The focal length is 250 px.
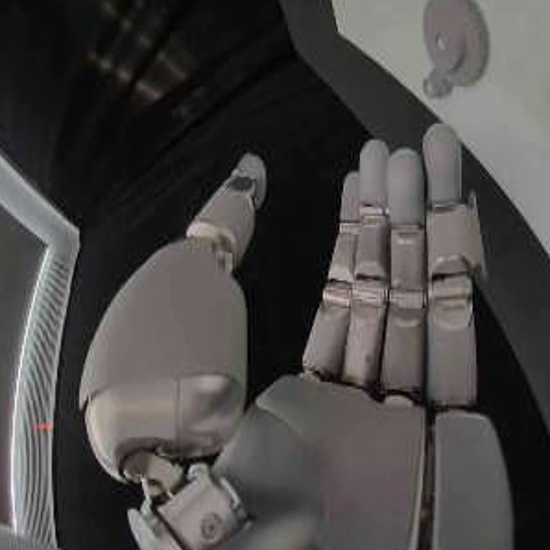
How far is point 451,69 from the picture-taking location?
0.390 ft

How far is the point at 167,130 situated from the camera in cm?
104.1

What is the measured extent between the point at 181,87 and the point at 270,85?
0.38 m

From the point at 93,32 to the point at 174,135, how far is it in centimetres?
53.2

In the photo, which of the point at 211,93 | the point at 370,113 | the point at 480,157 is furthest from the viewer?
the point at 211,93

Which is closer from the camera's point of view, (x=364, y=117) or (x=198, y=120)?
(x=364, y=117)

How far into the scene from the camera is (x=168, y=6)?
25.72 inches

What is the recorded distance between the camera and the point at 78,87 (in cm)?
75.3

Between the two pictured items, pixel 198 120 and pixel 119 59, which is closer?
pixel 119 59

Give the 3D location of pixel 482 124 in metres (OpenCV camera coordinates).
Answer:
(0.153, -0.085, 0.132)

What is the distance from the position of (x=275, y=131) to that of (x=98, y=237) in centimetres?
103.3

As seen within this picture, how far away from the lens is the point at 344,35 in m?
0.28

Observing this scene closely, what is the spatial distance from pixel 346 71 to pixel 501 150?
0.957ft

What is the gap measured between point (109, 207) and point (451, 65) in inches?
58.68

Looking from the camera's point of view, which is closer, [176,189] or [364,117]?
[364,117]

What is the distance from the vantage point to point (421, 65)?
16.6cm

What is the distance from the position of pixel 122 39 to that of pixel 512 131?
3.733ft

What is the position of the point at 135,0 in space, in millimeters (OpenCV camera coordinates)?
(-514, -747, 595)

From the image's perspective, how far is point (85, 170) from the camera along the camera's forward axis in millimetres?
1056

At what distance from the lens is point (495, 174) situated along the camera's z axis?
0.14 meters

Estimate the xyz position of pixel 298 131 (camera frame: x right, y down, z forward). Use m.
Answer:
(0.077, -0.395, 0.814)

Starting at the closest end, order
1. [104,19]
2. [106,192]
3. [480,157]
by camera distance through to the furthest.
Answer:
[480,157] → [104,19] → [106,192]

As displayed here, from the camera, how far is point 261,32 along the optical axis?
0.81 meters
